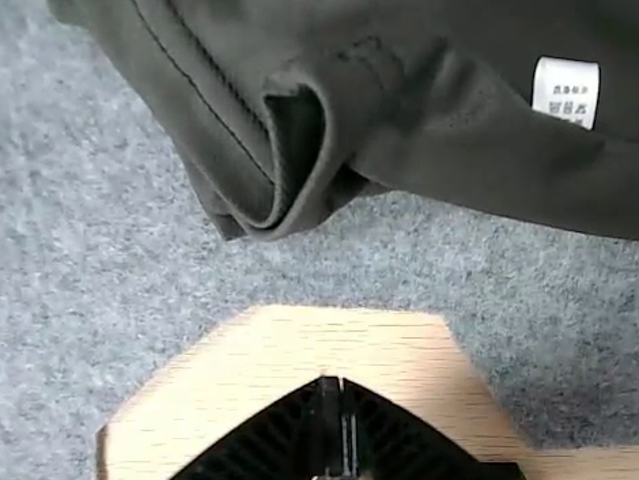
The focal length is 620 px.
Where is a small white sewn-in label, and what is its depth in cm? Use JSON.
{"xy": [564, 83], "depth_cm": 16.4}
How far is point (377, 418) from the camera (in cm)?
11.6
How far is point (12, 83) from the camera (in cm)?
15.9
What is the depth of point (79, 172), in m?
0.170
